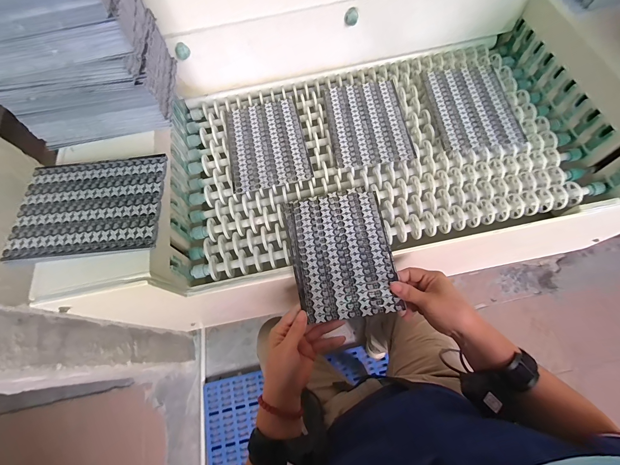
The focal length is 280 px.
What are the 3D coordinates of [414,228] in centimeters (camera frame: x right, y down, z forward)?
(17.3, -0.6, 47.3)

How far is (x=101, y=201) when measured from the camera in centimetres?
38.6

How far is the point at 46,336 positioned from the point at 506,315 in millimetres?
1608

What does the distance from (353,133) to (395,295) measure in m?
0.306

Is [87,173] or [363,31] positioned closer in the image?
[87,173]

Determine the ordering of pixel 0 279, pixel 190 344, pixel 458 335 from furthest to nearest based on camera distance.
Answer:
pixel 190 344, pixel 0 279, pixel 458 335

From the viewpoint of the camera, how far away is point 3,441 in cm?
119.7

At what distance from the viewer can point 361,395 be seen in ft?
1.491

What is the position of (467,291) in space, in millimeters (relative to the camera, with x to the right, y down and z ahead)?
(743, 280, 1339)

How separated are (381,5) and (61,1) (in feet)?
1.530

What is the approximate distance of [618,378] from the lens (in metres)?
1.181

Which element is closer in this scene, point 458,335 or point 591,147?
point 458,335

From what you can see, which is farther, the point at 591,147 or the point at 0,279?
the point at 0,279

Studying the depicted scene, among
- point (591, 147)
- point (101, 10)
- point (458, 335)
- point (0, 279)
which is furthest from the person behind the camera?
point (0, 279)

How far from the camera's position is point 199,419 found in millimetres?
1176

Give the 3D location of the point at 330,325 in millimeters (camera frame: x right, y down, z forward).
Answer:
(29, 132, 403)

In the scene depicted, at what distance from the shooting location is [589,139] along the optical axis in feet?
1.583

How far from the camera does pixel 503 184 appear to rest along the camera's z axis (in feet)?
1.556

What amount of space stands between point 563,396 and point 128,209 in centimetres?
59.5

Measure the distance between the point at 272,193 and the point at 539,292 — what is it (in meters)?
1.399

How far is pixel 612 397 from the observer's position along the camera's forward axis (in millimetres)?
1181

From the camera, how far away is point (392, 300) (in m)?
0.406

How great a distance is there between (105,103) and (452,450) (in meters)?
0.582
